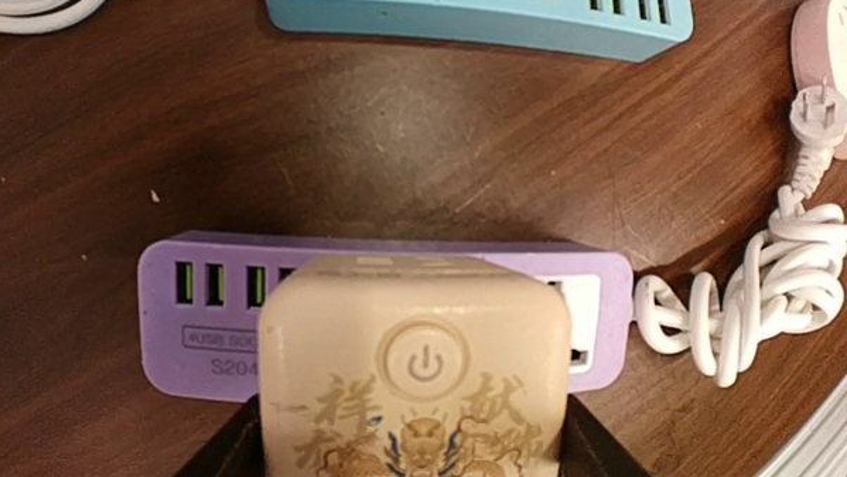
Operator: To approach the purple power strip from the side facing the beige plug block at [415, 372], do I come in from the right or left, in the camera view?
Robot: right
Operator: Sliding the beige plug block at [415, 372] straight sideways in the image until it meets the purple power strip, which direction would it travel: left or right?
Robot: left
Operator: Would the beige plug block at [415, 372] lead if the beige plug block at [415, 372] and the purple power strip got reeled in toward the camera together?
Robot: yes
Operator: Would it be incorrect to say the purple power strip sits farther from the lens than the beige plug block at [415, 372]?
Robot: no
